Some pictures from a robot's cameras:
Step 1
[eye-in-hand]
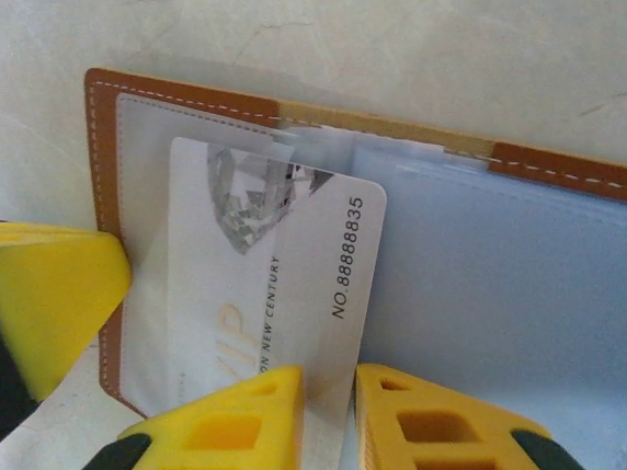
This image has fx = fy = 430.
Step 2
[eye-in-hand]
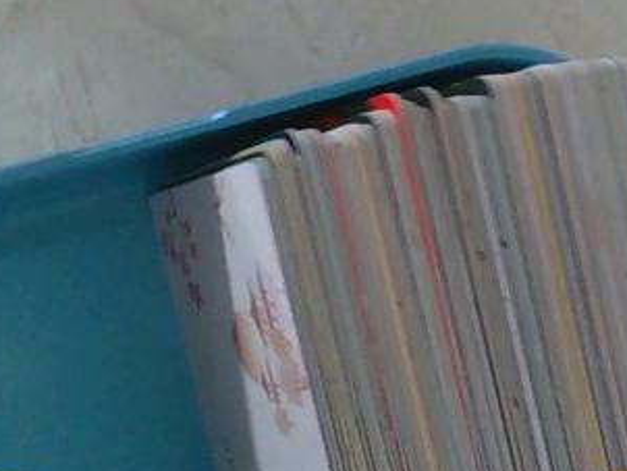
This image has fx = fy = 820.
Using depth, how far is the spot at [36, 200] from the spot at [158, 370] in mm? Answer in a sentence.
It comes to 42 millimeters.
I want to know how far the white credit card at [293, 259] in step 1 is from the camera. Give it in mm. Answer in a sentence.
The depth is 92 millimeters.
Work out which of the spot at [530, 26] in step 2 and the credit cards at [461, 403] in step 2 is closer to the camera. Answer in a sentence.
It looks like the credit cards at [461, 403] in step 2 is nearer.
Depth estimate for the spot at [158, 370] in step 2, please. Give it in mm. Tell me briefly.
167 millimeters from the camera.
